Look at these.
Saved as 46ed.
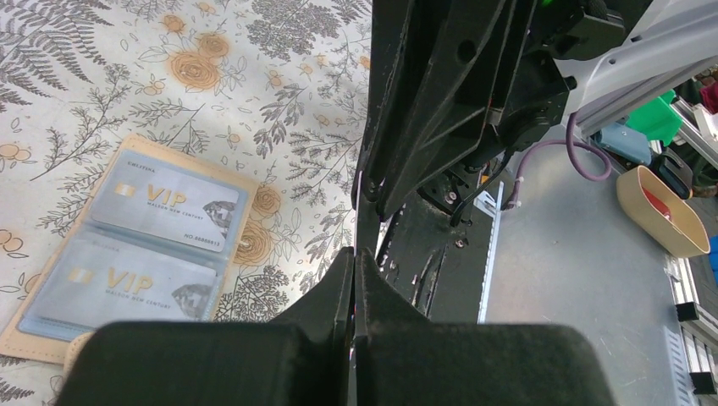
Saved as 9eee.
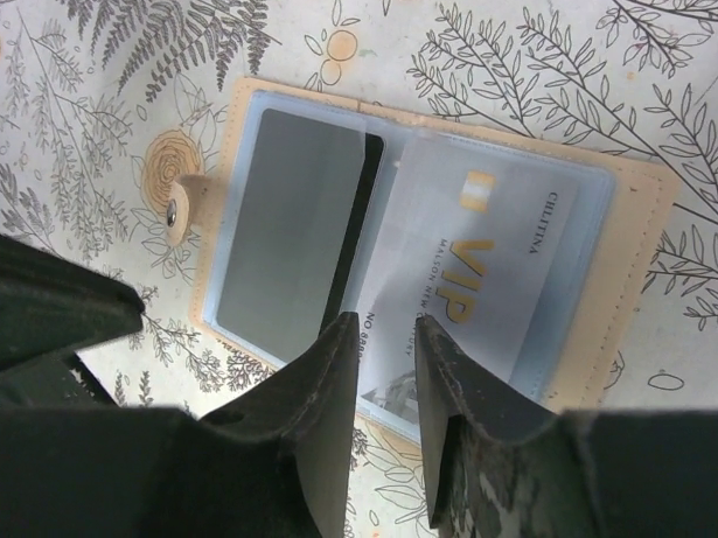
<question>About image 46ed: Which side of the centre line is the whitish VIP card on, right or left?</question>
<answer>left</answer>
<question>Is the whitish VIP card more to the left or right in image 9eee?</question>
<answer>right</answer>
